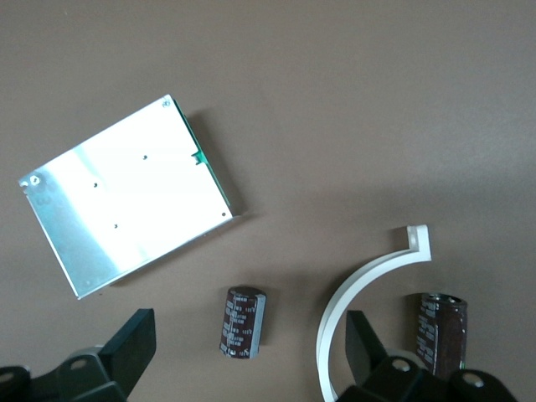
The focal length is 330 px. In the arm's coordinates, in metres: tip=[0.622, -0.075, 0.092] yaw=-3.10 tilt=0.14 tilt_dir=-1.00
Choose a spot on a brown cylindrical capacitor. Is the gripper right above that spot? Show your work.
Brown cylindrical capacitor: pixel (246, 301)
Going straight down, the gripper lands at: (266, 285)
Error right in the image: about -0.013 m
Error up in the image: about -0.006 m
Image right, in the arm's axes = (cos(yaw), sin(yaw)) = (cos(-3.10), sin(-3.10)) = (-0.999, -0.042)
Image up, in the arm's axes = (-sin(yaw), cos(yaw)) = (0.042, -0.999)
Move = error right * image right + error up * image up = -0.013 * (-0.999, -0.042) + (-0.006) * (0.042, -0.999) = (0.013, 0.007) m
Target = tip + move = (0.622, -0.075) + (0.013, 0.007) = (0.635, -0.068) m
Distance to move = sqrt(0.013^2 + 0.007^2) = 0.015 m
Lined up (within 0.02 m)? 0.015 < 0.02, so yes
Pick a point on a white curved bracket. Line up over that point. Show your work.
White curved bracket: pixel (417, 253)
Going straight down, the gripper lands at: (266, 285)
Error right in the image: about 0.109 m
Error up in the image: about 0.027 m
Image right, in the arm's axes = (cos(yaw), sin(yaw)) = (cos(-3.10), sin(-3.10)) = (-0.999, -0.042)
Image up, in the arm's axes = (-sin(yaw), cos(yaw)) = (0.042, -0.999)
Move = error right * image right + error up * image up = 0.109 * (-0.999, -0.042) + 0.027 * (0.042, -0.999) = (-0.108, -0.032) m
Target = tip + move = (0.622, -0.075) + (-0.108, -0.032) = (0.514, -0.107) m
Distance to move = sqrt((-0.108)^2 + (-0.032)^2) = 0.113 m
Lined up already (within 0.02 m)? 0.113 >= 0.02, so no
